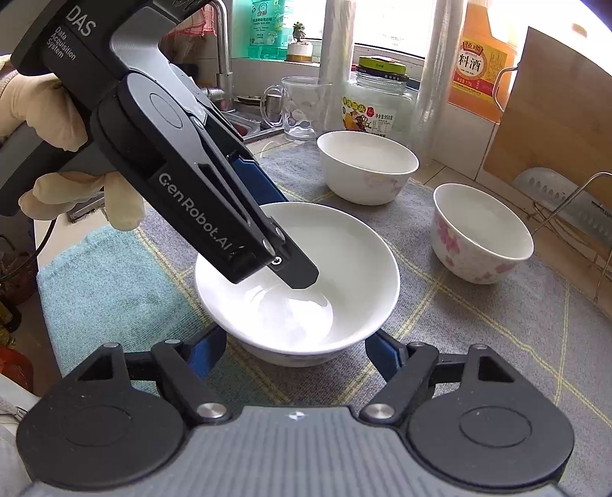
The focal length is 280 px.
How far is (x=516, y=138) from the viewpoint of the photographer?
0.251 meters

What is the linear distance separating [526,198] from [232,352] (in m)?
0.462

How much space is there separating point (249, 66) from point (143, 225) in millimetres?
578

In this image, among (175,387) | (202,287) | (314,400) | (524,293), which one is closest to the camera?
(175,387)

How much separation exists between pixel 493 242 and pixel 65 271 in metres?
0.416

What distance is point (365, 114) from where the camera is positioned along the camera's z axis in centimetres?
35.7

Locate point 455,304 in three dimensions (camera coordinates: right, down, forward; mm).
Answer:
(130, 35, 204)

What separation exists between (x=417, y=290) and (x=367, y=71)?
1.032 feet

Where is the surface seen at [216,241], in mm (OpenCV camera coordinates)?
(-26, -7, 92)

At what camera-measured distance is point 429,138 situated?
36.2cm

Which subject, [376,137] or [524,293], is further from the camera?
[376,137]

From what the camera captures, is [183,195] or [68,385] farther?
[183,195]

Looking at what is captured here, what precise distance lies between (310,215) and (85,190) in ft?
0.427

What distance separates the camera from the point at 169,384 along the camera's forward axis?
0.225 ft

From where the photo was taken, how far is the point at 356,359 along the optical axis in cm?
16.8

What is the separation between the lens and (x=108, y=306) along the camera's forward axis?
183mm

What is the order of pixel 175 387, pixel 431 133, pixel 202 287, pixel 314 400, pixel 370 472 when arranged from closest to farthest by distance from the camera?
pixel 370 472 < pixel 175 387 < pixel 202 287 < pixel 314 400 < pixel 431 133

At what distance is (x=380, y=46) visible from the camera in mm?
484

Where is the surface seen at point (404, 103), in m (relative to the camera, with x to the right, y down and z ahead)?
(0.158, -0.231, 0.346)

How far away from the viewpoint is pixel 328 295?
0.175m

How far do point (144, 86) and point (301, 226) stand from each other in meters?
0.121

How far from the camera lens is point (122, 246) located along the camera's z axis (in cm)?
22.5

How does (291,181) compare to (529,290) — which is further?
(291,181)
